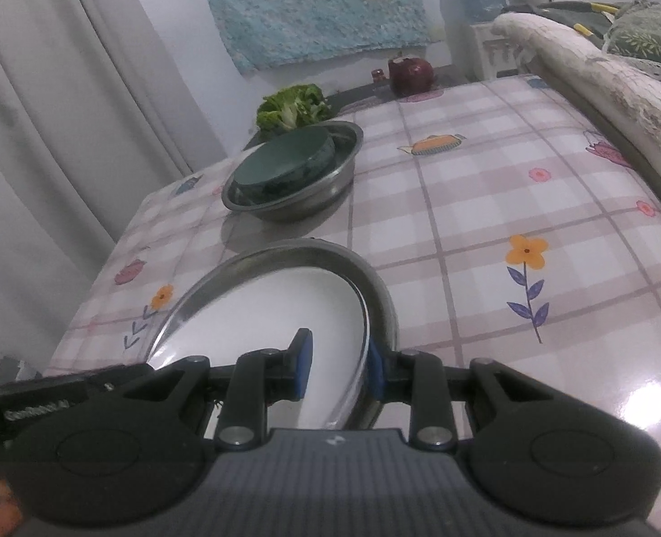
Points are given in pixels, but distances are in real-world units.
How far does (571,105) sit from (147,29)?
183.2 centimetres

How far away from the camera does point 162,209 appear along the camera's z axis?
0.556 metres

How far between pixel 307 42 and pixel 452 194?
6.417 ft

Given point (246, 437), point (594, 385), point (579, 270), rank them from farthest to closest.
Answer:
point (579, 270) → point (594, 385) → point (246, 437)

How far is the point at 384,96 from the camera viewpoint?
68.0 cm

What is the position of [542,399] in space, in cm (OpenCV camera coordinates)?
(5.0, 3.2, 6.4)

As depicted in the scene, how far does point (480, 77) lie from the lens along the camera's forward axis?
161.1 cm

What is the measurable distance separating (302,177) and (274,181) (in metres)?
0.027

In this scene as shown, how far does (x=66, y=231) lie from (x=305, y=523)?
1.566 m

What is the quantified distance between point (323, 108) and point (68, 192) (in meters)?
1.162

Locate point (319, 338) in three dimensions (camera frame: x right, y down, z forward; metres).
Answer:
(-0.006, 0.035, 0.166)

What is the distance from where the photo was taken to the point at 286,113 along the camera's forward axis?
66.9 cm

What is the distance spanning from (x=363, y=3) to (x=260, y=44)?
26.87 inches

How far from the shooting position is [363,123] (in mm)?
472

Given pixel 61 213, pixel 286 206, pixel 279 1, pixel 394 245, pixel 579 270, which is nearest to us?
pixel 579 270

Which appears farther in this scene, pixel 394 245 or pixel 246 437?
pixel 394 245

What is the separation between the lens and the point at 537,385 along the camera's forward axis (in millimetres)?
68

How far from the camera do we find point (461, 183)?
292 millimetres

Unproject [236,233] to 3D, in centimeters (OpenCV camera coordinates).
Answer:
(-10.9, -4.0, 38.1)

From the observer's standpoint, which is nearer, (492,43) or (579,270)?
(579,270)

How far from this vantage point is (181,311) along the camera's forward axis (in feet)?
0.717

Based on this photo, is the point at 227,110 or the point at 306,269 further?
the point at 227,110

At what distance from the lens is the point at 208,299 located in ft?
0.720
